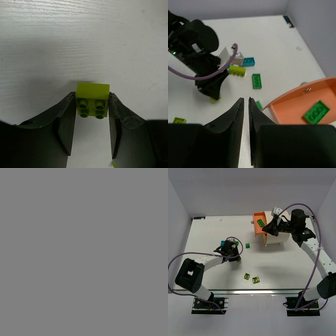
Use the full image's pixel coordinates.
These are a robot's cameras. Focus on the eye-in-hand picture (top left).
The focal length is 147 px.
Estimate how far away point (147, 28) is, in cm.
17.7
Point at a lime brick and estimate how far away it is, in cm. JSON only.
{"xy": [92, 101], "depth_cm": 13.7}
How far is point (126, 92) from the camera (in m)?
0.196
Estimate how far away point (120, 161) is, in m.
0.075
